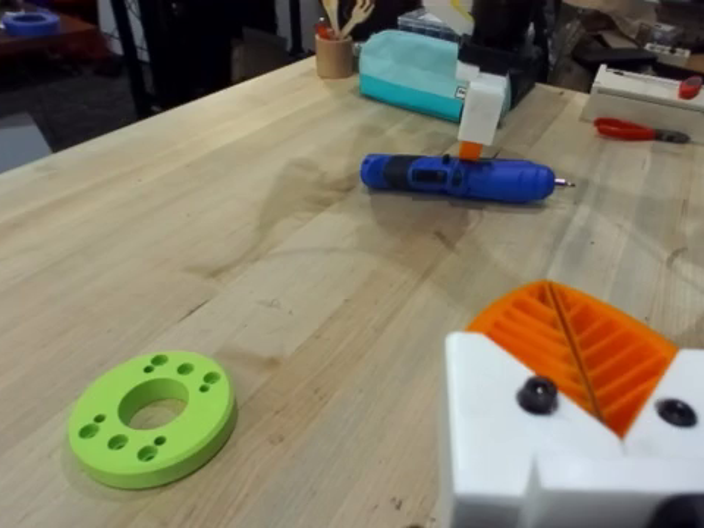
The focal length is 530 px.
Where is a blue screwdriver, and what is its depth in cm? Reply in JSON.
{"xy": [503, 181], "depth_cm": 52.6}
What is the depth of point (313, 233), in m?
0.483
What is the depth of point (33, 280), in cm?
41.0
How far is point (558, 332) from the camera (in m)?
0.119
